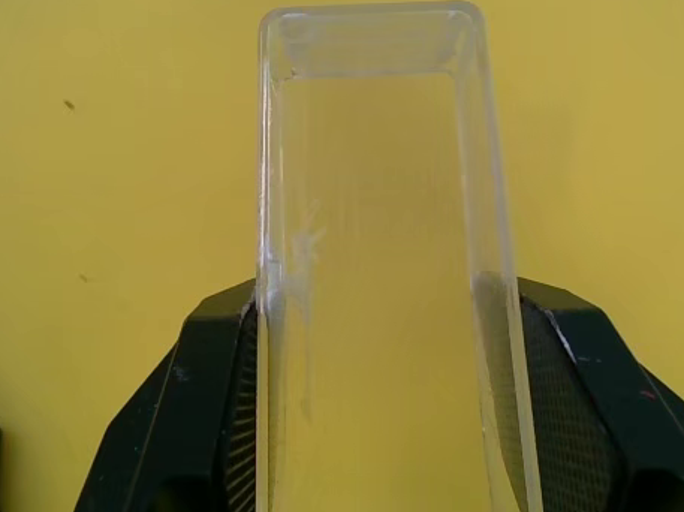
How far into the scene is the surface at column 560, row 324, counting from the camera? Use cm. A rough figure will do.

7

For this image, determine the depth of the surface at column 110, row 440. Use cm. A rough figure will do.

6

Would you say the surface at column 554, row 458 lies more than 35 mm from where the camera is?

yes

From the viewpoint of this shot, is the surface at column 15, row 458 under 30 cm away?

yes

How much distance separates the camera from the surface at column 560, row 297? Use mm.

82

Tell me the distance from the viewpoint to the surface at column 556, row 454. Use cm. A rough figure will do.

7

